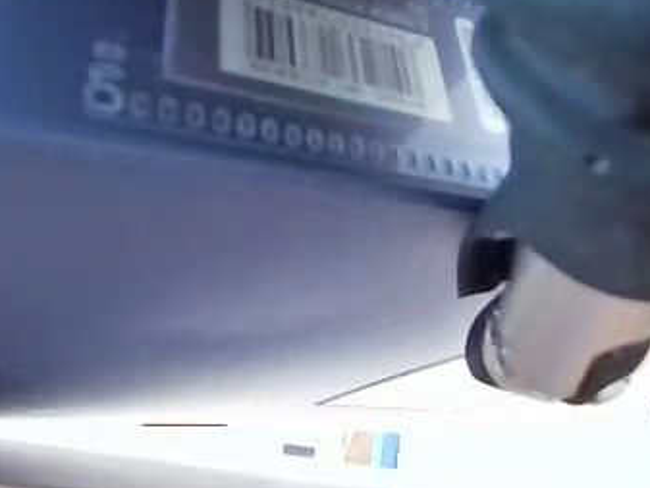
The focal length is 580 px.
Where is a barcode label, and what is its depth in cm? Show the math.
Pixel: (278, 37)
Endpoints: (220, 23), (443, 79)
Apparent size = √((443 − 220)² + (79 − 23)²) = 230 px
True size ≈ 3.3 cm
Depth = focal length × true size / apparent size = 580 × 3.3 / 230 = 8.3 cm
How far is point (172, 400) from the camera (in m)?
0.13
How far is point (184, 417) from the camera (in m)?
0.14
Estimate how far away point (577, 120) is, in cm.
6.4
